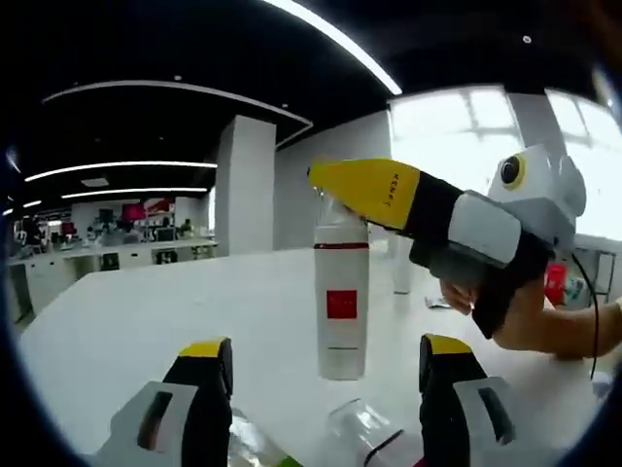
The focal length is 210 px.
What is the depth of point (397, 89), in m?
1.741
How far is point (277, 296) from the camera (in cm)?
41.0
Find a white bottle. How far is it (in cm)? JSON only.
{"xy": [342, 237], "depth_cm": 10.1}
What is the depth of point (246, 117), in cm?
242.8
